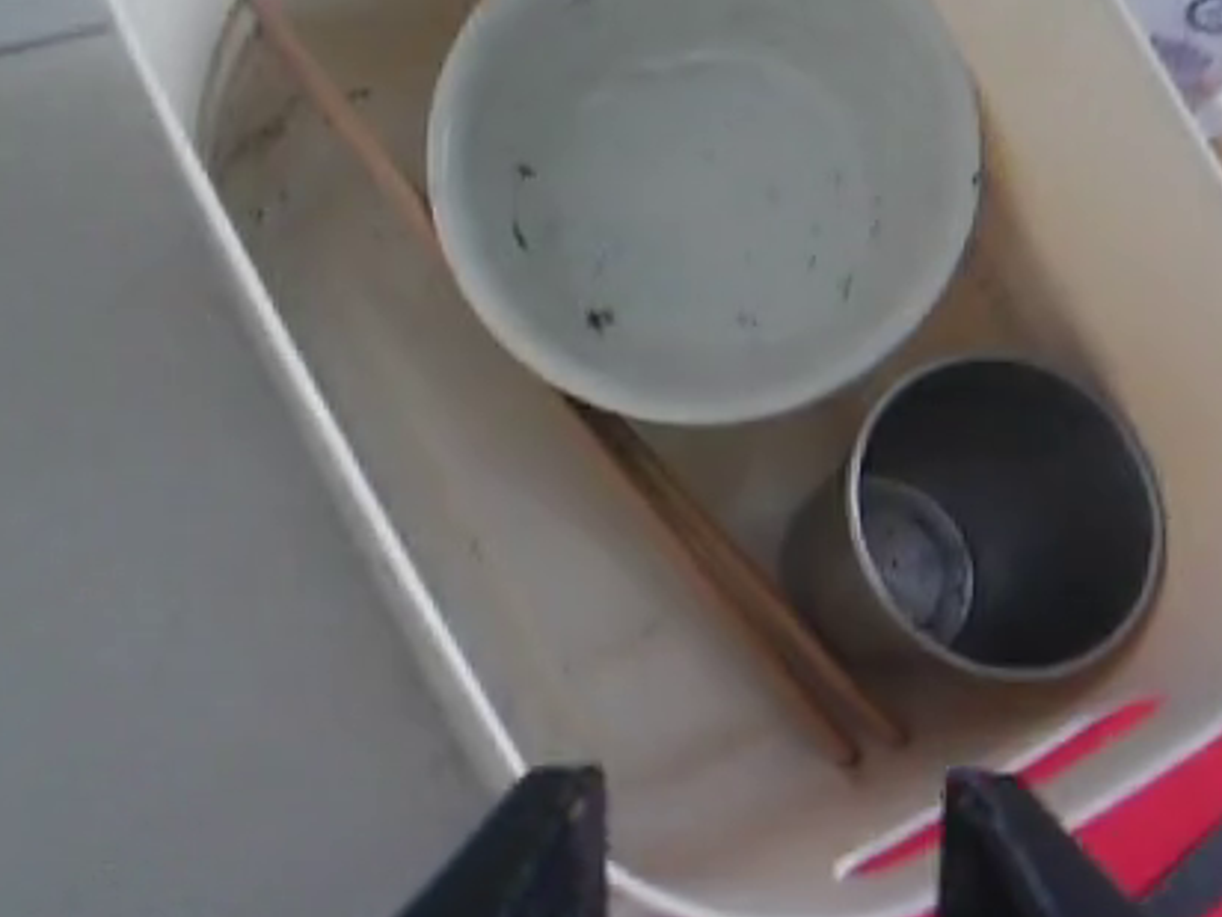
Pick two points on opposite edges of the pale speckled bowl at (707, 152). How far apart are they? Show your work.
Physical span ≈ 12.8 cm
Opposite edges: (428, 160), (980, 160)
Span in the image = 980 - 428 = 552 px
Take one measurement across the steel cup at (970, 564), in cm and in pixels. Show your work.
Physical span ≈ 7.7 cm
Opposite edges: (896, 664), (1095, 398)
Span in the image = √((1095 - 896)² + (664 - 398)²) = 332 px
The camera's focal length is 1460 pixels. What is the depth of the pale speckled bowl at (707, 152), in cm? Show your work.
Depth = focal length · physical span / span in the image = 1460 · 12.8 / 552 = 33.9 cm
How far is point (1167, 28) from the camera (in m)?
0.379
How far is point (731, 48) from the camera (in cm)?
36.4
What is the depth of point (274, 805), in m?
0.351
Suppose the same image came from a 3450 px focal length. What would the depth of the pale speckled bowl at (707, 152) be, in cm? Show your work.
Depth = focal length · physical span / span in the image = 3450 · 12.8 / 552 = 80.0 cm
